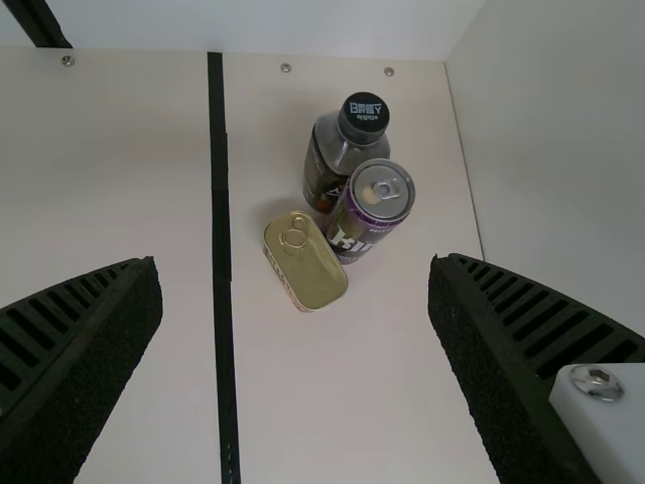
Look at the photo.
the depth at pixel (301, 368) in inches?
16 in
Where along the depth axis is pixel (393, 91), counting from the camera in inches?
21 in
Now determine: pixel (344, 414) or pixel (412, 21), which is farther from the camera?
Pixel (412, 21)
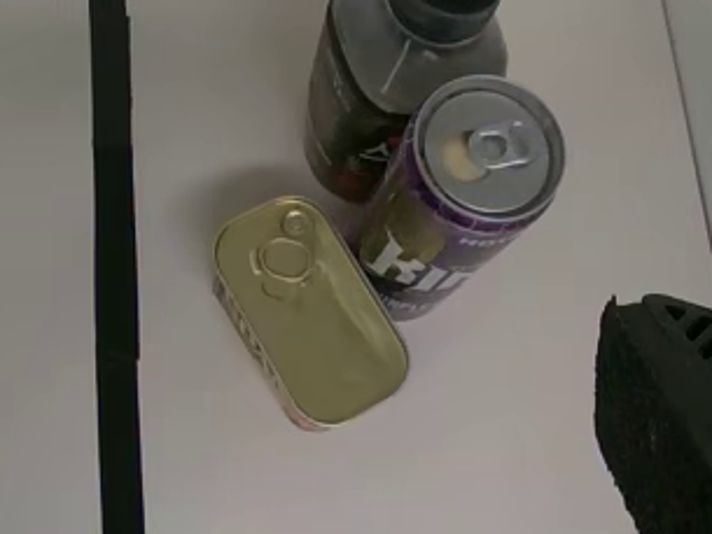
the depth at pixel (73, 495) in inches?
16 in
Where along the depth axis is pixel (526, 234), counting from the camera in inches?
19 in
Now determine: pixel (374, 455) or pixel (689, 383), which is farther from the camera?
Pixel (374, 455)
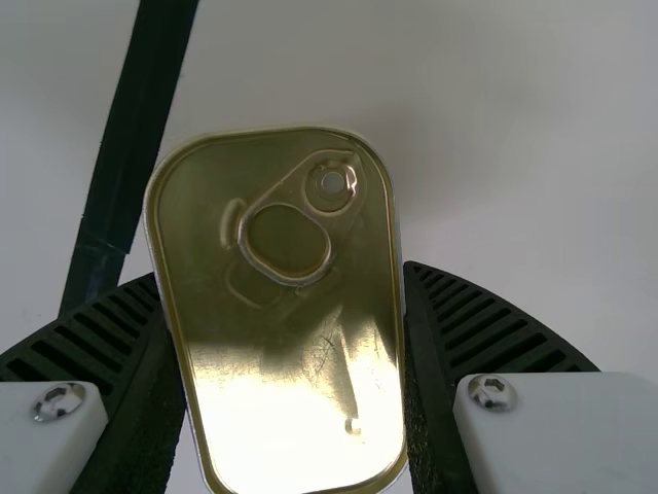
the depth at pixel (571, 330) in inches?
7 in
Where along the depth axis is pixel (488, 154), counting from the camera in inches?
7 in
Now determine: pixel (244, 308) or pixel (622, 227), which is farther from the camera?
Pixel (622, 227)
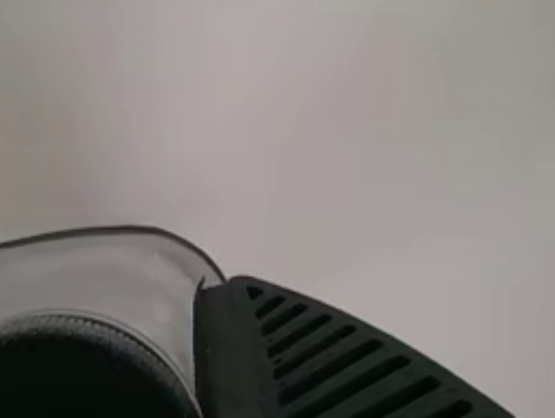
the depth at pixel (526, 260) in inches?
14 in
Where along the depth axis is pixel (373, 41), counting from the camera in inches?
14 in
